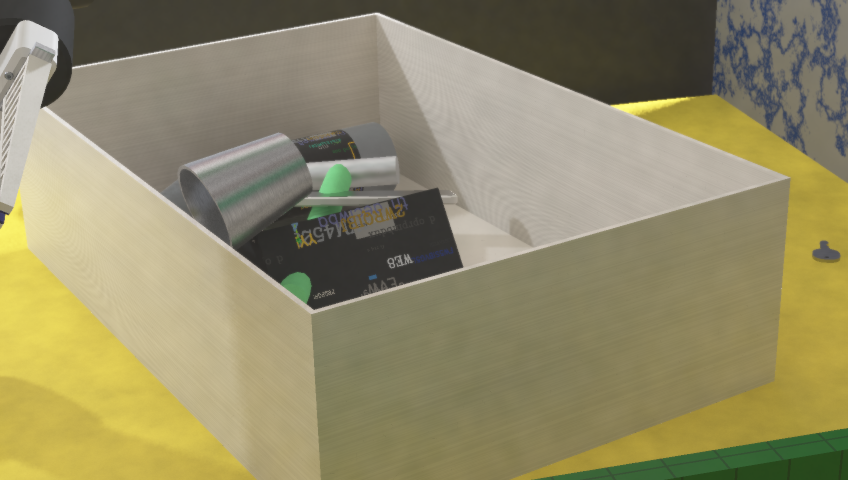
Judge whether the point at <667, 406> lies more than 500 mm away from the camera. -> Yes
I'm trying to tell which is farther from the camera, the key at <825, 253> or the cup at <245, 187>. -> The key
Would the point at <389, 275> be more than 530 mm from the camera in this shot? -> Yes
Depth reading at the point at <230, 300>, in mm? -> 1011 mm
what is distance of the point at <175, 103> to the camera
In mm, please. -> 1468 mm
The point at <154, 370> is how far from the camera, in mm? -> 1189 mm
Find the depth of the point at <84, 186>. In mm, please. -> 1236 mm
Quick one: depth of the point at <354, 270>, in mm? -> 1187 mm
